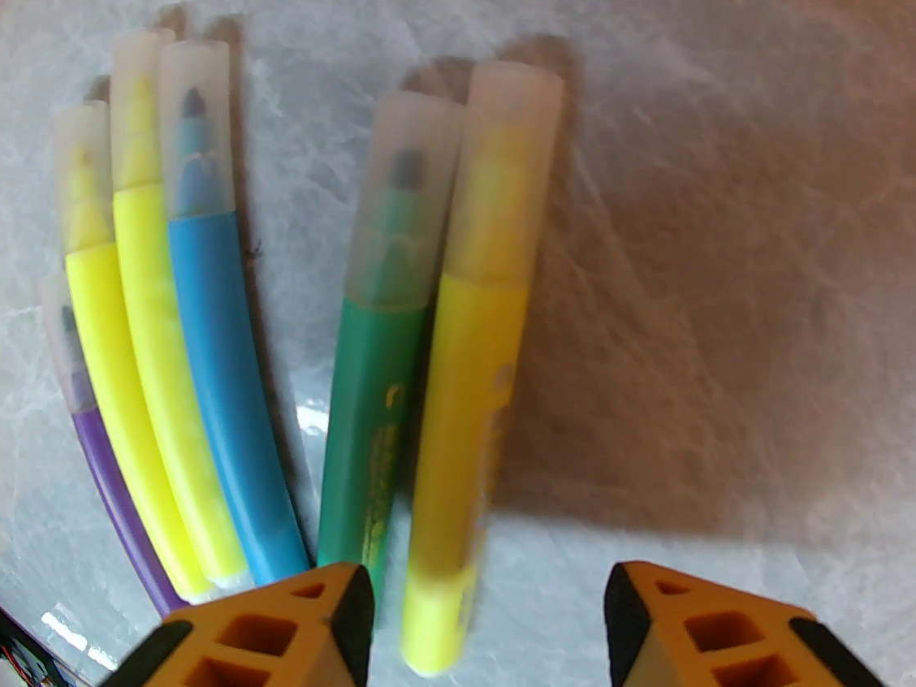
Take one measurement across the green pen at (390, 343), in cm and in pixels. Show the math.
True size ≈ 1.5 cm
Edges: (338, 335), (422, 349)
Size in the image = √((422 - 338)² + (349 - 335)²) = 85 px
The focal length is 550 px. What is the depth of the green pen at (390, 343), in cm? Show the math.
Depth = focal length × true size / size in the image = 550 × 1.5 / 85 = 9.7 cm
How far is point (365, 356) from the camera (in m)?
0.093
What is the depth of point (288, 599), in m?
0.072
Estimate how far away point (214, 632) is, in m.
0.062
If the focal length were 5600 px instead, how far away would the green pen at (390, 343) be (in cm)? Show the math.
Depth = focal length × true size / size in the image = 5600 × 1.5 / 85 = 98.8 cm
